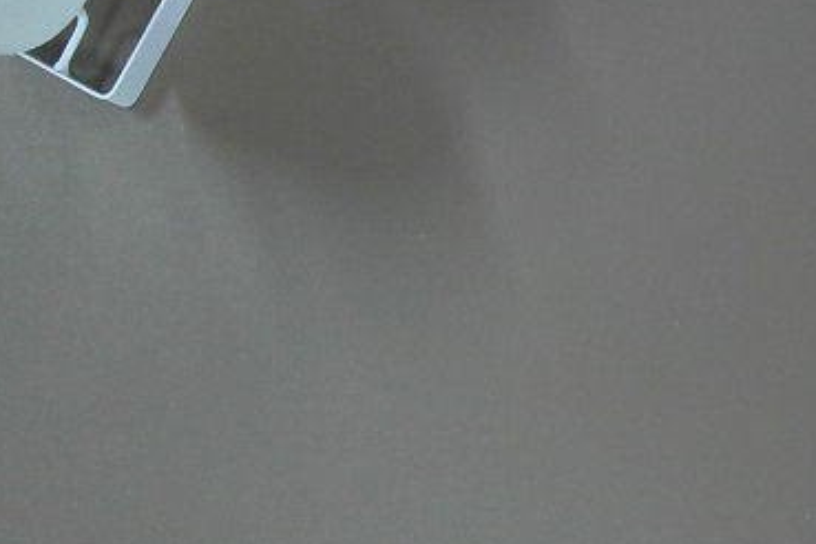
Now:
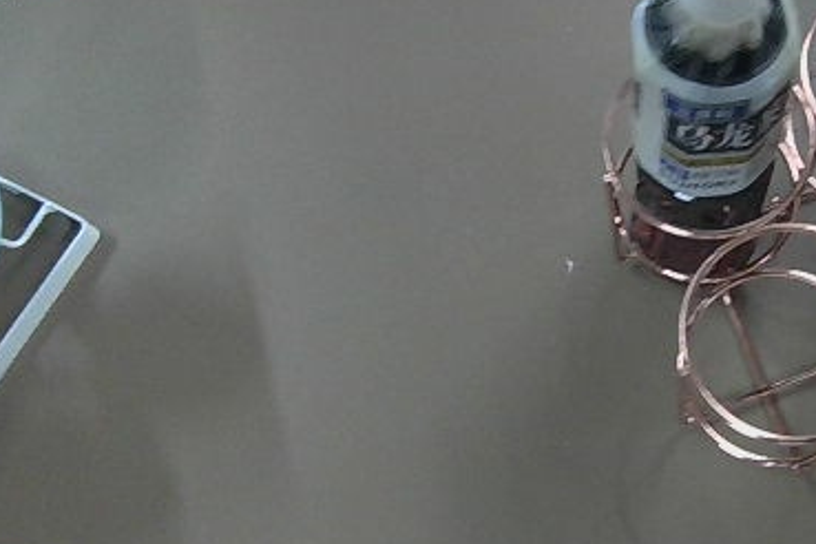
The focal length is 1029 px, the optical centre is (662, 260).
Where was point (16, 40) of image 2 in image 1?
out of view
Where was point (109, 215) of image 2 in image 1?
out of view
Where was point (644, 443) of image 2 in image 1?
out of view
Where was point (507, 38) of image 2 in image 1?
out of view
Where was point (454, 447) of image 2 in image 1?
out of view
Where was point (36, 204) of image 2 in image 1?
out of view
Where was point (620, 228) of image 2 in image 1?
out of view
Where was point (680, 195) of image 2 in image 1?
out of view
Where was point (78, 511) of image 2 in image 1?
out of view
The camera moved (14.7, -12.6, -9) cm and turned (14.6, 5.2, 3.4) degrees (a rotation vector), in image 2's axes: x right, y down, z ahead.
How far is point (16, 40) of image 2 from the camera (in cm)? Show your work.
Same point in image 1: out of view, so can't triangulate
Estimated depth ≈ 57.6 cm
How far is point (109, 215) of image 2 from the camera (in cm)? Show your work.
Same point in image 1: out of view, so can't triangulate
Estimated depth ≈ 53.9 cm
